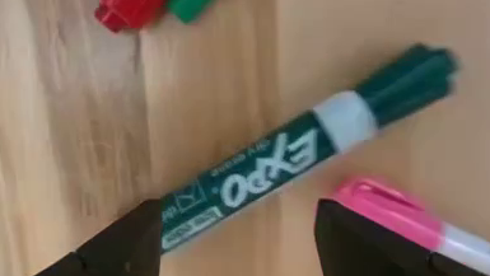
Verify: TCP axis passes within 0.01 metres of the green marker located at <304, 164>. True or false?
False.
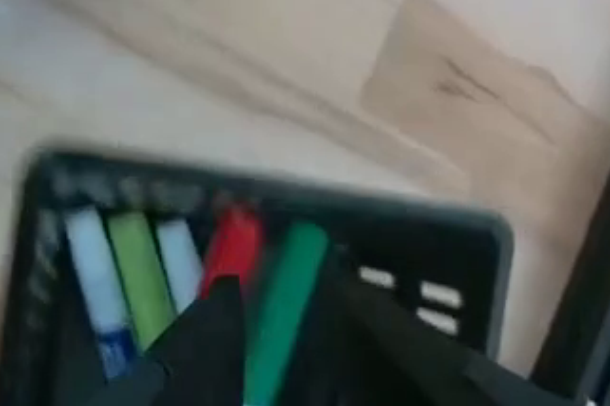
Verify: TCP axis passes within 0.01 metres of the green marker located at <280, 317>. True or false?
False.
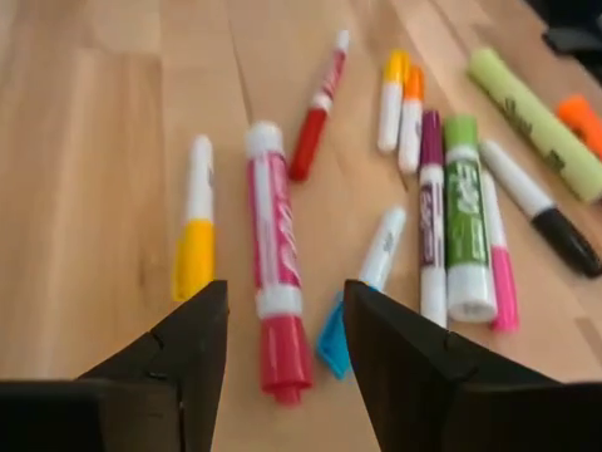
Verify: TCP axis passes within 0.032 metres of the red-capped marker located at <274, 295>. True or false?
True.
